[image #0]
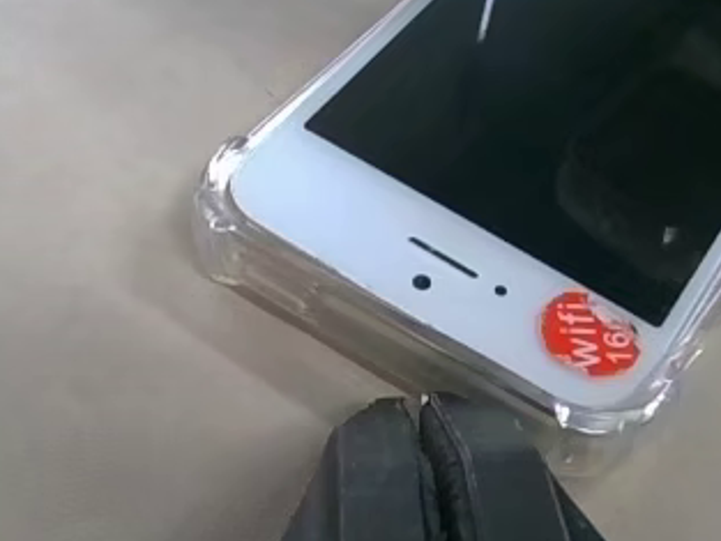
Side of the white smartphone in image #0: right.
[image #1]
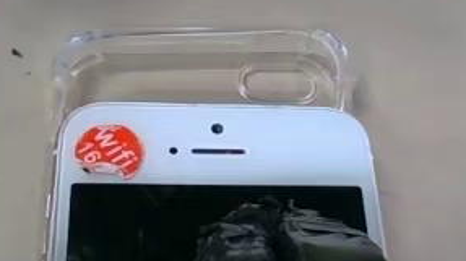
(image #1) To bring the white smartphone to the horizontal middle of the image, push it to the right.
